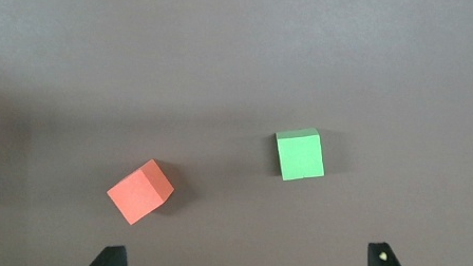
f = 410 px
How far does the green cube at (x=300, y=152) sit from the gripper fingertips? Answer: 40.5 centimetres.
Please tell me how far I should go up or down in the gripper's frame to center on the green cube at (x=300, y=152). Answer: 5.8 centimetres down.
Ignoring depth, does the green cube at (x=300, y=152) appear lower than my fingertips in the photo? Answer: No.
